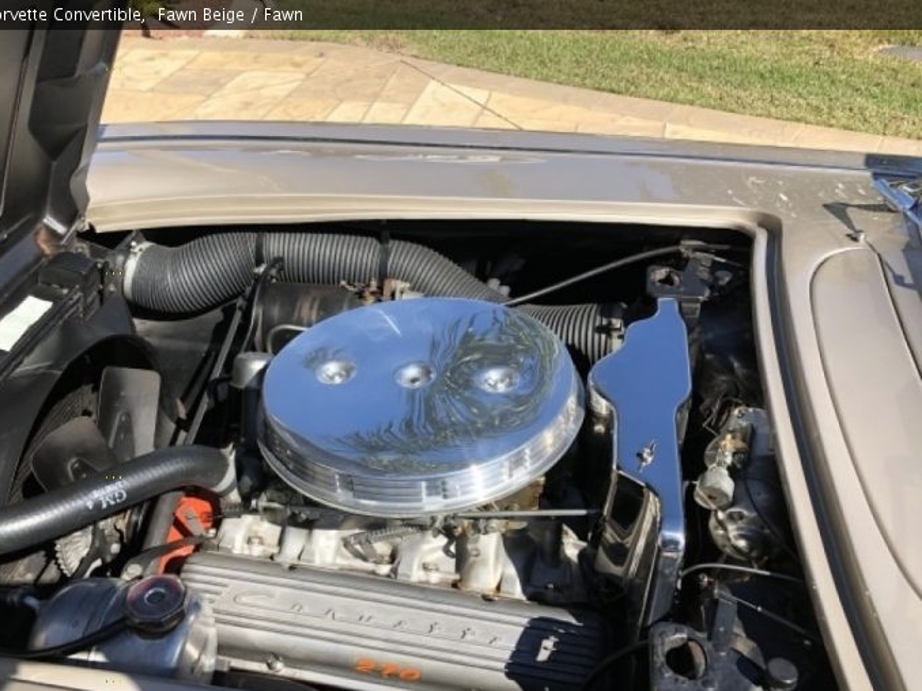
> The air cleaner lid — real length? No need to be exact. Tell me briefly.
0.4 metres, roughly.
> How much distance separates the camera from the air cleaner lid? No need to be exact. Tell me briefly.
About 1.7 metres.
